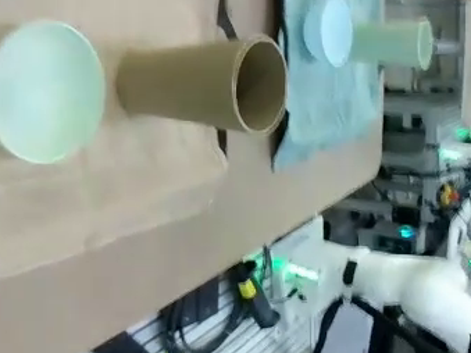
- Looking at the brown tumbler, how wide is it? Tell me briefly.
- Approximately 0.076 metres.
